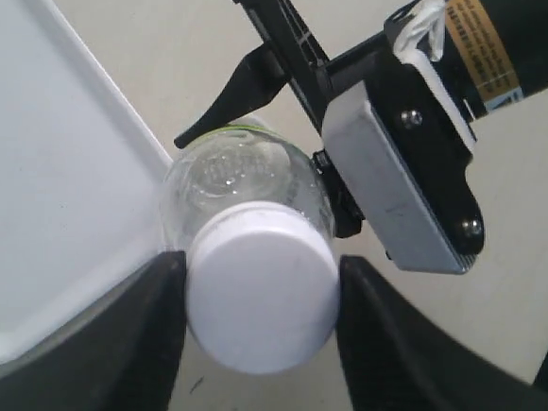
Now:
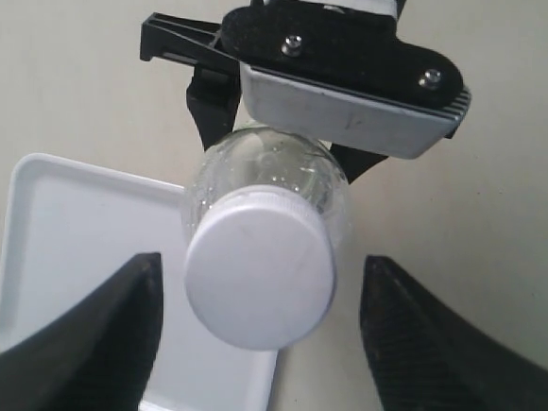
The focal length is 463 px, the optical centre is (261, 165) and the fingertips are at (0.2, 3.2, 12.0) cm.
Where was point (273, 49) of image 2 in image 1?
[396, 108]
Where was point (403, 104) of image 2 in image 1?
[442, 230]
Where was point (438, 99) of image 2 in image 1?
[464, 247]
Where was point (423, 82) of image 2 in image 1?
[466, 226]
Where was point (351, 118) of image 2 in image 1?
[399, 207]
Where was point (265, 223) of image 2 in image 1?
[301, 256]
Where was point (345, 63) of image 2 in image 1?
[429, 164]
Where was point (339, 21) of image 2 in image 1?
[440, 124]
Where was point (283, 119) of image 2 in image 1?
[346, 163]
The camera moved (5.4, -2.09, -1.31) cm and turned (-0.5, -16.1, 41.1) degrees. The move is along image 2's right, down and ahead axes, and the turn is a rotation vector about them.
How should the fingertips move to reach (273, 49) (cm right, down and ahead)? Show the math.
In image 1: (396, 108)
Lens distortion: small
Without the rotation = (396, 108) rotated by (0.5, 16.1, -41.1) degrees = (457, -34)
Shift in x = 457 − 273 = 184 px
Pixels from centre = 457 − 261 = 196 px
Depth = (focal length × move right − pixels from centre × move ahead) ÷ shift = (463 × 5.4 − 196 × (-1.31)) ÷ 184 = (2500.2 − (-256.76)) ÷ 184 = 2756.96 ÷ 184 = 15.0 cm
Right of the camera = (x − centre x) × depth ÷ focal length = (273 − 261) × 15.0 ÷ 463 = 0.4 cm
Down from the camera = (y − centre y) × depth ÷ focal length = (49 − 165) × 15.0 ÷ 463 = -3.8 cm
From the fingertips = (right, down, depth) − fingertips = (0.4, -3.8, 15.0) − (0.2, 3.2, 12.0) = (0.2, -7.0, 3.0) cm
If I closed now, would that point be between the fingertips? no
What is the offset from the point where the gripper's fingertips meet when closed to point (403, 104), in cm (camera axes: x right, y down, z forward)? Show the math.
In image 1: (442, 230)
Lens distortion: small
Without the rotation = (442, 230) rotated by (0.5, 16.1, -41.1) degrees = (600, 28)
Shift in x = 600 − 403 = 197 px
Pixels from centre = 600 − 261 = 339 px
Depth = (focal length × move right − pixels from centre × move ahead) ÷ shift = (463 × 5.4 − 339 × (-1.31)) ÷ 197 = (2500.2 − (-444.09)) ÷ 197 = 2944.29 ÷ 197 = 14.9 cm
Right of the camera = (x − centre x) × depth ÷ focal length = (403 − 261) × 14.9 ÷ 463 = 4.6 cm
Down from the camera = (y − centre y) × depth ÷ focal length = (104 − 165) × 14.9 ÷ 463 = -2.0 cm
From the fingertips = (right, down, depth) − fingertips = (4.6, -2.0, 14.9) − (0.2, 3.2, 12.0) = (4.4, -5.2, 2.9) cm
If I closed now, would that point be between the fingertips? no
